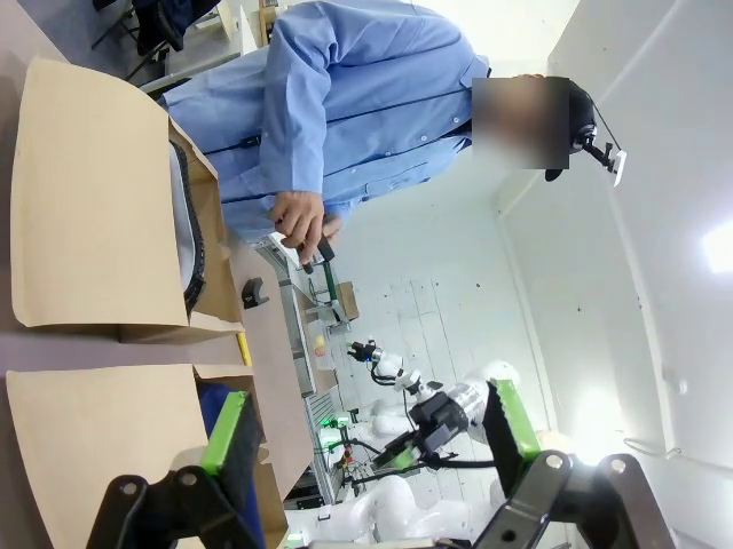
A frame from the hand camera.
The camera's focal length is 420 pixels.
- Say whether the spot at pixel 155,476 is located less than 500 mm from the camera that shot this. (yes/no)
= yes
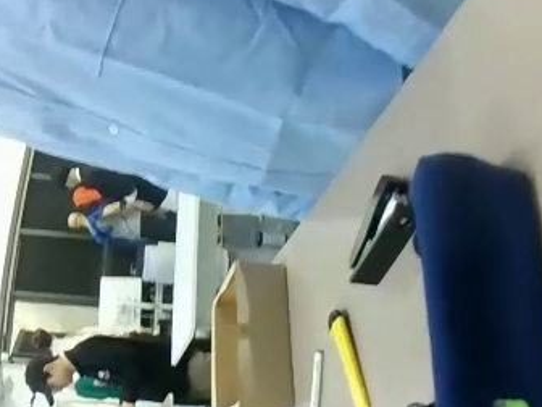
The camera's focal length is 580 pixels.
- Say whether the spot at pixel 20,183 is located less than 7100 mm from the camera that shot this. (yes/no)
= yes
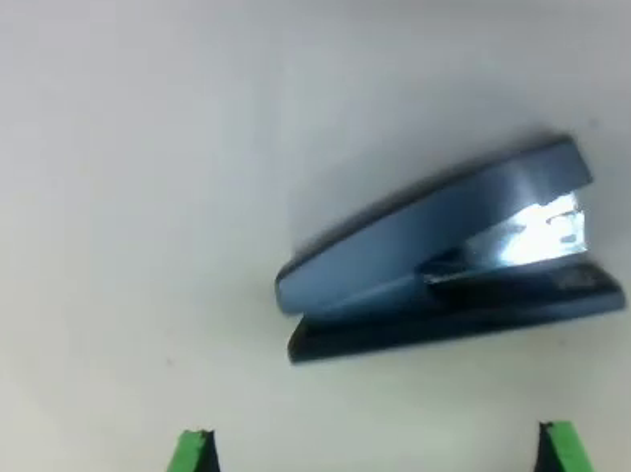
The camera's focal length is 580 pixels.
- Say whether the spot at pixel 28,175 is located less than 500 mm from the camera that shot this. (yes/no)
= yes
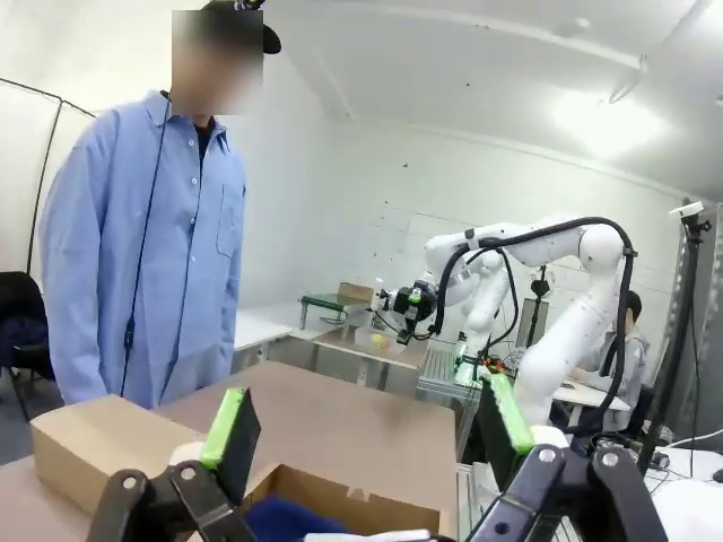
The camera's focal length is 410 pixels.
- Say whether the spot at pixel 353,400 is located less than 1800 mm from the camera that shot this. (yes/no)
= yes
